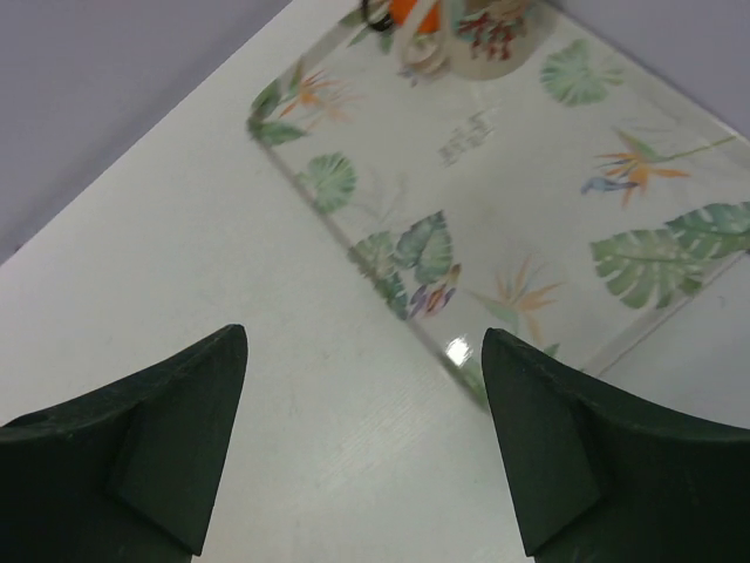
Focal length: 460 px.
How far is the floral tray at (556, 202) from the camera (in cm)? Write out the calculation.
Physical span: about 30.9 cm
Opposite edges: (371, 280), (632, 62)
Apparent span = sqrt((632 - 371)^2 + (280 - 62)^2) = 340 px
Depth = focal length * physical span / apparent span = 460 * 30.9 / 340 = 41.8 cm
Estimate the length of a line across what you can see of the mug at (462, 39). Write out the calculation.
Physical span: about 14.2 cm
Opposite edges: (396, 39), (534, 39)
Apparent span = 534 - 396 = 138 px
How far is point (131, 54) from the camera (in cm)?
50.3
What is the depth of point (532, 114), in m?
0.43
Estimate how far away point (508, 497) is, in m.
0.36
